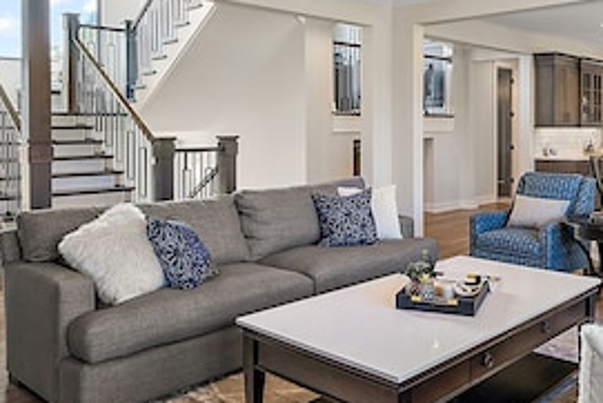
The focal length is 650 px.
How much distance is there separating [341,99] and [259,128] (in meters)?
1.31

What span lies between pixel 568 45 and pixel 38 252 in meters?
8.67

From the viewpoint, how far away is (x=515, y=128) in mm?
10786

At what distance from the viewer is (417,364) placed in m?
2.29

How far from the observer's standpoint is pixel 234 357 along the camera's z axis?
11.5ft

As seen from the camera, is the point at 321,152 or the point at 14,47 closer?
the point at 321,152

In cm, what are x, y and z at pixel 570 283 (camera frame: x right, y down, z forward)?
(140, 42, 330)

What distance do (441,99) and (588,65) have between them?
2.76 metres

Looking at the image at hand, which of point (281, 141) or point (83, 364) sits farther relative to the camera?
point (281, 141)

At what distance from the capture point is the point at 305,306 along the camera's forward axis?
120 inches

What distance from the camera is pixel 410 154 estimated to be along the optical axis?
6.87 m

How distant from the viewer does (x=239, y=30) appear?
310 inches

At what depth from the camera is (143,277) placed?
11.0 feet

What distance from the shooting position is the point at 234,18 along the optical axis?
25.2 ft

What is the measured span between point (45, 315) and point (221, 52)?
537cm

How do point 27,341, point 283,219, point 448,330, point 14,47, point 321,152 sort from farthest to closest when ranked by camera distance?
point 14,47 → point 321,152 → point 283,219 → point 27,341 → point 448,330

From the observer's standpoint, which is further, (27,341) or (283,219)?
(283,219)

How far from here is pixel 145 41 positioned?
8.70 metres

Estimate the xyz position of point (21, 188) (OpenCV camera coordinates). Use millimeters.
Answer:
(-2347, -150, 5785)

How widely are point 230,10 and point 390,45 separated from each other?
6.51 ft

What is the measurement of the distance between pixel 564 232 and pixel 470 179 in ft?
19.1

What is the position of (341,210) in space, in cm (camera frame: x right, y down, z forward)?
(30, 4, 455)

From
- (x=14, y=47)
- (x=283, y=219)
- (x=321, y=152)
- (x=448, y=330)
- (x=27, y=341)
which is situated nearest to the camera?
(x=448, y=330)
